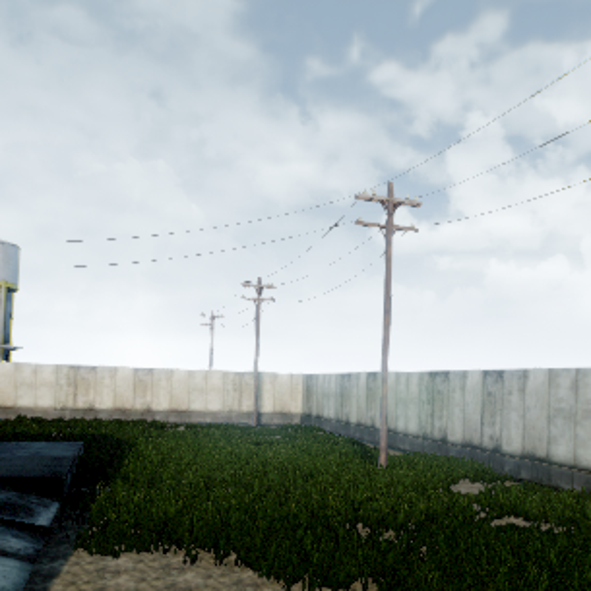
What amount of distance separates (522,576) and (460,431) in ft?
49.9

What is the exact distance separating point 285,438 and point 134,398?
1439 centimetres

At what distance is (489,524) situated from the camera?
40.3 ft

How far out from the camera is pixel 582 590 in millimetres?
8404

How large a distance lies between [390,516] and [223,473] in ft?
19.3

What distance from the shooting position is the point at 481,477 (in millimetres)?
19998

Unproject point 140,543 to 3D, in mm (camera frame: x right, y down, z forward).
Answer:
(-2791, 4509, 10645)

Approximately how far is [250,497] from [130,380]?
28.8 m

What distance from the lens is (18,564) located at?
918 cm

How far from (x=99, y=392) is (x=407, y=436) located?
874 inches

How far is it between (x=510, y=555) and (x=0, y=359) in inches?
1697

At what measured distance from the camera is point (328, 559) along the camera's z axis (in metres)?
9.38

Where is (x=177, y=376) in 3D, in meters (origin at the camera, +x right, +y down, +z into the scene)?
(-8.11, 5.85, 42.11)

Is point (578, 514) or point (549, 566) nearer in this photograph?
point (549, 566)

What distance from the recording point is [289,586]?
8516 mm

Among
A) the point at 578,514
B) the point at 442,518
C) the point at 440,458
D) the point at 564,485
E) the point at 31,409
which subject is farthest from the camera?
the point at 31,409

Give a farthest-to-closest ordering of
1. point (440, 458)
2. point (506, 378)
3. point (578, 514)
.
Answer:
point (440, 458)
point (506, 378)
point (578, 514)

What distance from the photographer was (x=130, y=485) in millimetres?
15551

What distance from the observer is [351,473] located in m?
18.1

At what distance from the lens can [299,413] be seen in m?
44.1

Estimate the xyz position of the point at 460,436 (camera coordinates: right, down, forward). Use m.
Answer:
(6.43, 5.65, 23.66)

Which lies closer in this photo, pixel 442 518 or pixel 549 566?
pixel 549 566

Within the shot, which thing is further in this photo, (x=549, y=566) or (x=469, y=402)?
(x=469, y=402)
